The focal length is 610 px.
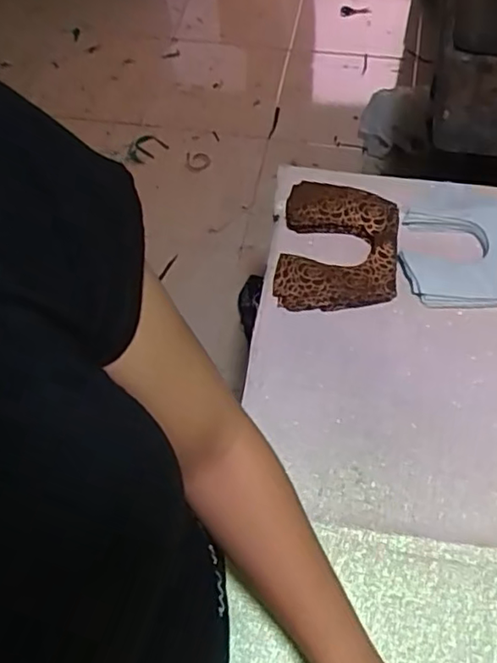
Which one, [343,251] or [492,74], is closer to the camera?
[343,251]

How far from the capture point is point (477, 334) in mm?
658

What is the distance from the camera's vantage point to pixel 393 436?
616 millimetres

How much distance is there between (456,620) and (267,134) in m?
1.58

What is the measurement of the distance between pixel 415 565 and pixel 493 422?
164 millimetres

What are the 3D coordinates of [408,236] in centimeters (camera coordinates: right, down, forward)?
(19.3, -11.4, 73.7)

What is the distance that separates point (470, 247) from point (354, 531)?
1.157 feet

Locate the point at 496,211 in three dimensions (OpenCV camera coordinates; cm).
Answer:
(28.6, -13.9, 70.4)

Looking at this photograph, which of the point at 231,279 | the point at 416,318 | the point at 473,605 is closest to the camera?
the point at 473,605

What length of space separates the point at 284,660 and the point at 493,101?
754 mm

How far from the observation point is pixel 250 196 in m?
1.75

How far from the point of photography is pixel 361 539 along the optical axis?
567 millimetres

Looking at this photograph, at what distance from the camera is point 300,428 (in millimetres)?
624

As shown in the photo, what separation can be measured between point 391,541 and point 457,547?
0.06 metres

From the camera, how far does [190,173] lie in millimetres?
1849

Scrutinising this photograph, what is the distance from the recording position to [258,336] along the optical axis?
67.4 centimetres

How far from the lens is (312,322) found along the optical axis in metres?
0.69

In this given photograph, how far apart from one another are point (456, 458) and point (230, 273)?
1.18 m

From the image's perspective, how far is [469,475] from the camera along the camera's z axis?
23.27 inches

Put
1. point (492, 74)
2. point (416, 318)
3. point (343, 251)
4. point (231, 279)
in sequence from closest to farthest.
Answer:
1. point (416, 318)
2. point (343, 251)
3. point (492, 74)
4. point (231, 279)

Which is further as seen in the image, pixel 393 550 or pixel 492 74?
pixel 492 74

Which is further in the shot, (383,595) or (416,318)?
(416,318)

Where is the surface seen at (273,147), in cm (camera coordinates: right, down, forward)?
(7.4, -55.2, 184.8)
